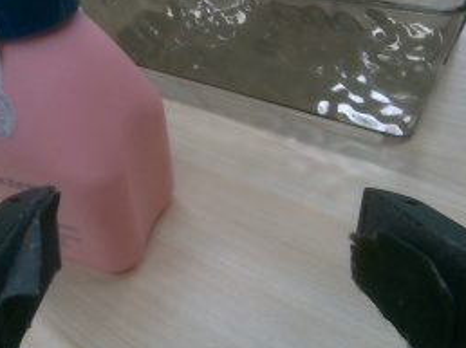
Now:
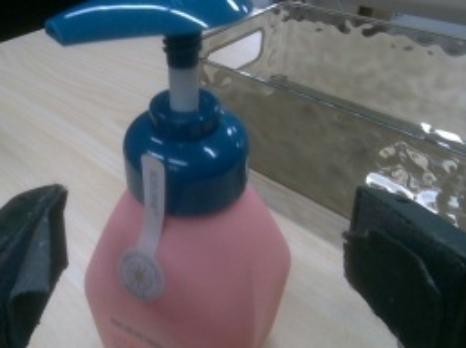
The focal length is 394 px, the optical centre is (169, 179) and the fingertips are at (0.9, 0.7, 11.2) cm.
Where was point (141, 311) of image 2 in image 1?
[8, 150]
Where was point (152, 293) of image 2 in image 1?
[9, 126]
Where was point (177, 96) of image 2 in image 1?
out of view
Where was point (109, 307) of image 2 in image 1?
out of view
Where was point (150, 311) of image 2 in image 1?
[13, 146]
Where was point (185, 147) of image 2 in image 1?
out of view
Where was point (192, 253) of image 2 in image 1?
[33, 77]
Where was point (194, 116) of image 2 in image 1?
out of view
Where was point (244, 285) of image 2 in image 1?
[95, 109]
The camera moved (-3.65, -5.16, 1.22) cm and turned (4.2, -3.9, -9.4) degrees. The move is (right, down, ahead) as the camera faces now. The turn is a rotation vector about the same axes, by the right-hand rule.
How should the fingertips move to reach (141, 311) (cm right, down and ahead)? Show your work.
In image 1: (8, 150)
Lens distortion: small
Without the rotation = (8, 150) rotated by (-4.2, 3.9, 9.4) degrees = (43, 156)
Disparity in y = 156 - 311 = -155 px
Pixels from centre = 156 - 179 = -23 px
Depth = (focal length * move down - pixels from centre * move ahead) / disparity = (394 * (-5.16) - (-23) * 1.22) / (-155) = (-2033.04 - (-28.06)) / (-155) = -2004.98 / (-155) = 12.9 cm
Right of the camera = (x - centre x) * depth / focal length = (141 - 169) * 12.9 / 394 = -0.9 cm
Down from the camera = (y - centre y) * depth / focal length = (311 - 179) * 12.9 / 394 = 4.3 cm
From the fingertips = (right, down, depth) - fingertips = (-0.9, 4.3, 12.9) - (0.9, 0.7, 11.2) = (-1.8, 3.6, 1.7) cm
Would the fingertips close on that exact spot? no
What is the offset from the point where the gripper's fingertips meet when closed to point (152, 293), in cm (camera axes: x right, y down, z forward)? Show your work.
In image 1: (9, 126)
Lens distortion: small
Without the rotation = (9, 126) rotated by (-4.2, 3.9, 9.4) degrees = (49, 134)
Disparity in y = 134 - 293 = -159 px
Pixels from centre = 134 - 179 = -45 px
Depth = (focal length * move down - pixels from centre * move ahead) / disparity = (394 * (-5.16) - (-45) * 1.22) / (-159) = (-2033.04 - (-54.9)) / (-159) = -1978.14 / (-159) = 12.4 cm
Right of the camera = (x - centre x) * depth / focal length = (152 - 169) * 12.4 / 394 = -0.5 cm
Down from the camera = (y - centre y) * depth / focal length = (293 - 179) * 12.4 / 394 = 3.6 cm
From the fingertips = (right, down, depth) - fingertips = (-0.5, 3.6, 12.4) - (0.9, 0.7, 11.2) = (-1.4, 2.9, 1.2) cm
Would the fingertips close on that exact spot? no
